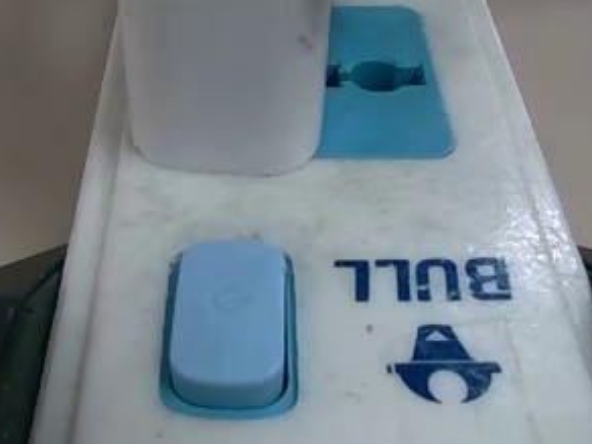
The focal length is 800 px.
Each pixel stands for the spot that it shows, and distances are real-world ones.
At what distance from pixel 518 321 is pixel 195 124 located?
0.040 meters

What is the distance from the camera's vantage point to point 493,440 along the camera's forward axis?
0.075 m

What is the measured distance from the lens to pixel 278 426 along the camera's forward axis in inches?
2.90

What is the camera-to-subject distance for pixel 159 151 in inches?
3.65

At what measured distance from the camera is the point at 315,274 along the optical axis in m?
0.085

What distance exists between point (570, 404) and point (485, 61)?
0.054m

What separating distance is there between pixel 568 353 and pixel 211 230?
0.039 m

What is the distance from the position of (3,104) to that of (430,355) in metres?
0.100

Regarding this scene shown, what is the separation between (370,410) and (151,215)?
0.108ft

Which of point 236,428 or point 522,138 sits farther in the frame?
point 522,138

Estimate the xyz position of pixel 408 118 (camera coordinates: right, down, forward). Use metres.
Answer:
(0.014, -0.013, 0.103)

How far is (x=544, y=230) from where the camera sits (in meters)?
0.092

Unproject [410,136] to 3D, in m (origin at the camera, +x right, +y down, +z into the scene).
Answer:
(0.014, -0.011, 0.100)

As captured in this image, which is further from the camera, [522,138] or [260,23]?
[522,138]

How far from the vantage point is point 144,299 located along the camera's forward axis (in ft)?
0.271

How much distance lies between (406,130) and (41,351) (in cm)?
5.1

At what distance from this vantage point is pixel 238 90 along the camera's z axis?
8.5 cm

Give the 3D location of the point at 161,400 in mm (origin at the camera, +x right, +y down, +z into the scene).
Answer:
(-13, 17, 74)

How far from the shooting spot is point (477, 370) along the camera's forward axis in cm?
7.9

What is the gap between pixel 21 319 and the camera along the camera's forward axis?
0.078 metres

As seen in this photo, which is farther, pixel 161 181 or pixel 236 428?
pixel 161 181
